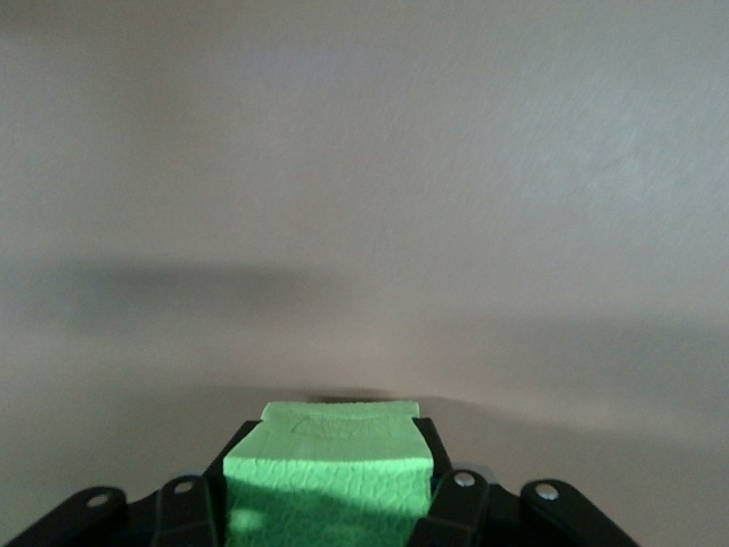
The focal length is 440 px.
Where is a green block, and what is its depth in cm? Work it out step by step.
Location: (330, 475)
Edges: (224, 474), (431, 474)
Span in pixels = 431 − 224 = 207 px
True span ≈ 5.6 cm
Depth = focal length × true span ÷ span in pixels = 440 × 5.6 ÷ 207 = 11.9 cm
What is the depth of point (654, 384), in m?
0.19
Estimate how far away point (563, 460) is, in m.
0.20
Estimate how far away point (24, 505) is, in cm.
22.0
